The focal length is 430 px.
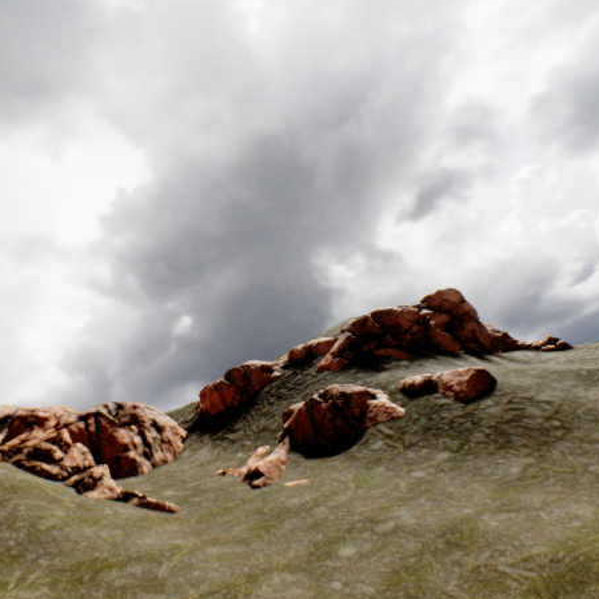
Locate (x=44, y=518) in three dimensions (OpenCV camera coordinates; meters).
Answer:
(-9.31, 7.98, 15.01)

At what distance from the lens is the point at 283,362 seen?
131 feet

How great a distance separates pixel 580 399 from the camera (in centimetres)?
2204

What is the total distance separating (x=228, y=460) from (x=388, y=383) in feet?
37.4

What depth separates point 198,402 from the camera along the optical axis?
44611 millimetres

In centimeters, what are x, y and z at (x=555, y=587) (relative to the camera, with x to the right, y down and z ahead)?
(560, 642, 1063)

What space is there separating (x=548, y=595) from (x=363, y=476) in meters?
10.3

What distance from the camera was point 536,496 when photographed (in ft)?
51.1

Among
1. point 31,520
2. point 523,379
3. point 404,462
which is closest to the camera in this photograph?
point 31,520

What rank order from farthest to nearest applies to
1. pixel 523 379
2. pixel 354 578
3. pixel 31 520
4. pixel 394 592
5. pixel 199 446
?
pixel 199 446, pixel 523 379, pixel 31 520, pixel 354 578, pixel 394 592

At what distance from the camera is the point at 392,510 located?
642 inches

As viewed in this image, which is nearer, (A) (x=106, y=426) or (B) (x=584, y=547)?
(B) (x=584, y=547)

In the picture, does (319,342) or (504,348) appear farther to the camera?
(504,348)

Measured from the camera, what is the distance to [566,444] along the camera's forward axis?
1869 centimetres

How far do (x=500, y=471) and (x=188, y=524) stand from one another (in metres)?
12.4

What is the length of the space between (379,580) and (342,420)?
13.6 metres

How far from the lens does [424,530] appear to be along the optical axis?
14205 mm

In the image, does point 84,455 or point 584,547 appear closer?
point 584,547

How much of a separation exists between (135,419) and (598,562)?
27929 mm

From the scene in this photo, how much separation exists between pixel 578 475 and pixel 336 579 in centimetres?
973

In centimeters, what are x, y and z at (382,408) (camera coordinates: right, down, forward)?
(459, 637, 2592)

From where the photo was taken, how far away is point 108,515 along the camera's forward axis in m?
16.7

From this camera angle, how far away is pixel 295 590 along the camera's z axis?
1195 cm
